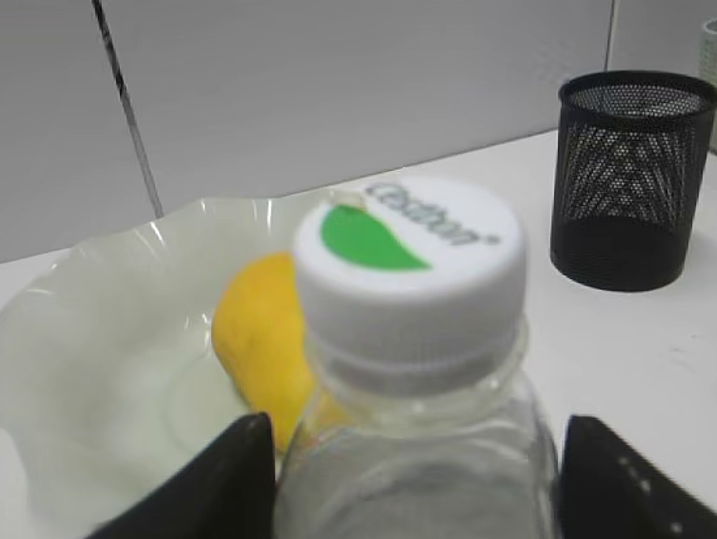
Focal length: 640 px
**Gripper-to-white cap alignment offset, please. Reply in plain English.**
To line the gripper up with the white cap, it should move 0.002 m to the left and 0.051 m up.

